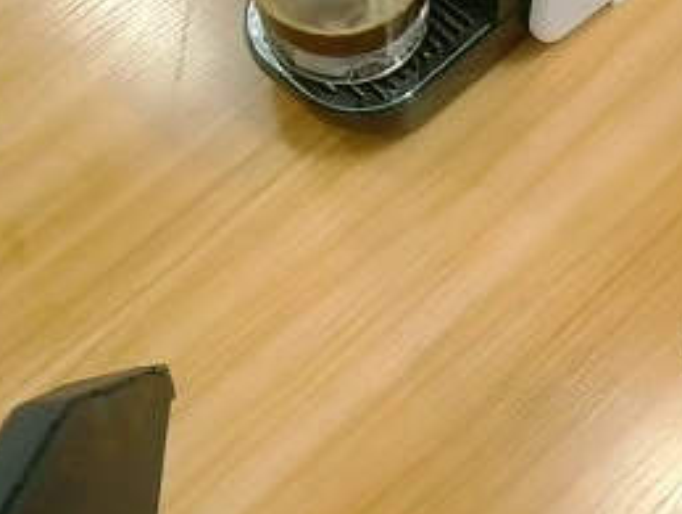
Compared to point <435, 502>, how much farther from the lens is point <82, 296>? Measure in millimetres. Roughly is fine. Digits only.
54

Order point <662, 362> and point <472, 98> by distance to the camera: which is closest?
point <662, 362>

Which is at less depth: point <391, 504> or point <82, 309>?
point <391, 504>

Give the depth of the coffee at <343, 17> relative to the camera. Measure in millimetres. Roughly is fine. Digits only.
291

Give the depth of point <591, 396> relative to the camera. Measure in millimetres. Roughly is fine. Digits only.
272

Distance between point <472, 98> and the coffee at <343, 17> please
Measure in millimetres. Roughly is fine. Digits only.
76

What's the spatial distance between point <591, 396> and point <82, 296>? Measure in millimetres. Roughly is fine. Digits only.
195

